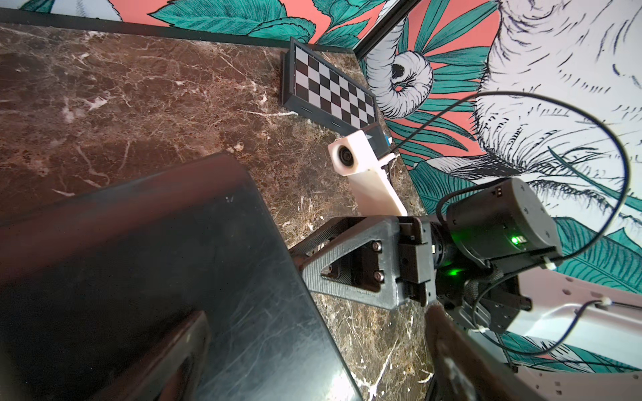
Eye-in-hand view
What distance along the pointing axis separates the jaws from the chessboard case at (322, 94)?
Roughly 0.415 m.

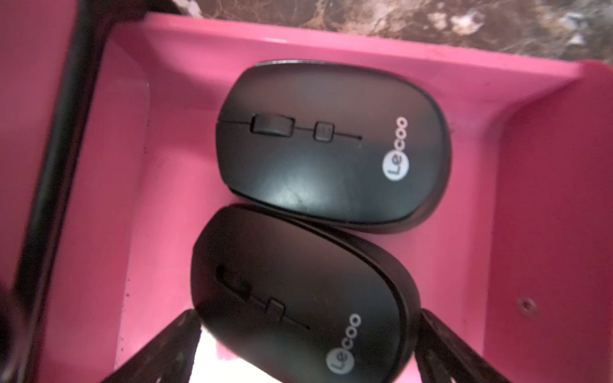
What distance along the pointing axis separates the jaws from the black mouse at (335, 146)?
Roughly 0.015 m.

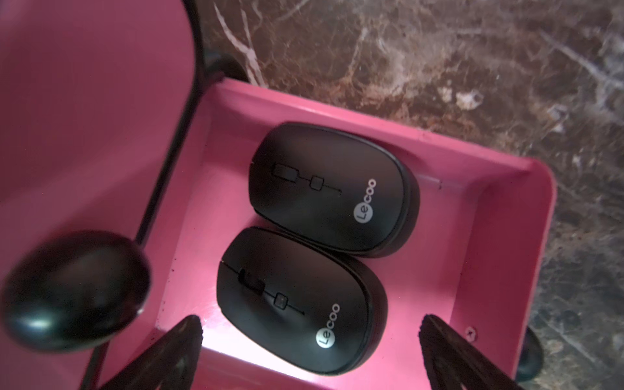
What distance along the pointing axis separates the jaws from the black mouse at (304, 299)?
Roughly 0.013 m.

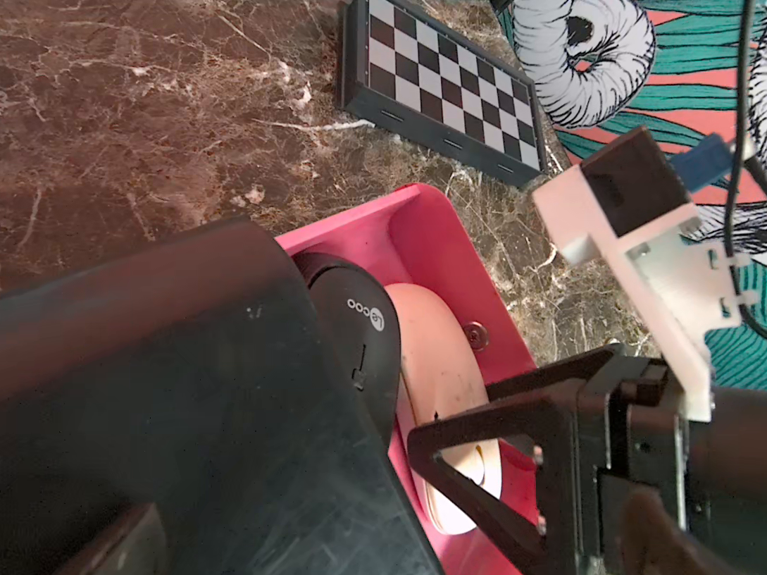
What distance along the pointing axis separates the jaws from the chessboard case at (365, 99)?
Roughly 0.367 m.

